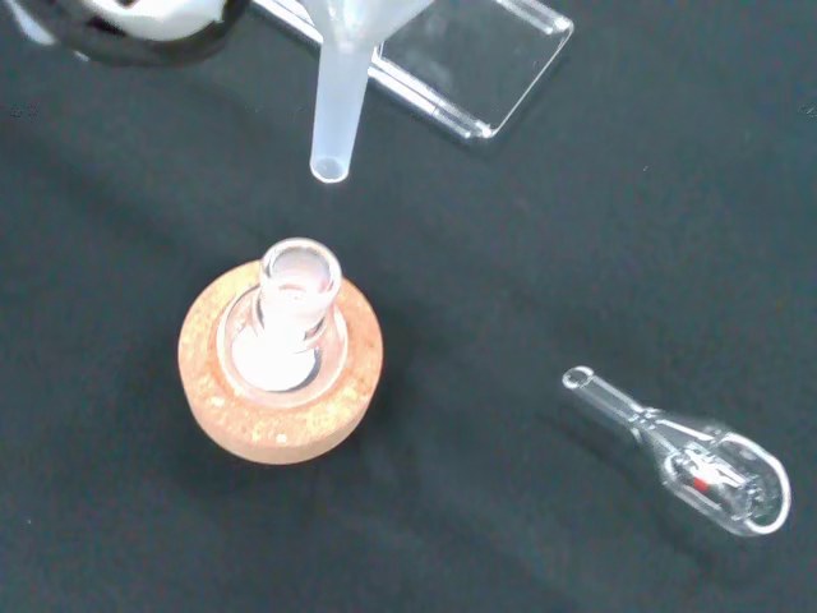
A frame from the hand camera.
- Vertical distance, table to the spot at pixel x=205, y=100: 0.00m
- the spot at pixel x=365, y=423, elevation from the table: 0.00m
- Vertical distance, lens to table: 0.32m
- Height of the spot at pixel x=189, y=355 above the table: 0.03m
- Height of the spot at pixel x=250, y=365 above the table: 0.03m
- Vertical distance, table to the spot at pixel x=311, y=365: 0.03m
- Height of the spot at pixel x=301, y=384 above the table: 0.03m
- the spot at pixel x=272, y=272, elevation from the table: 0.09m
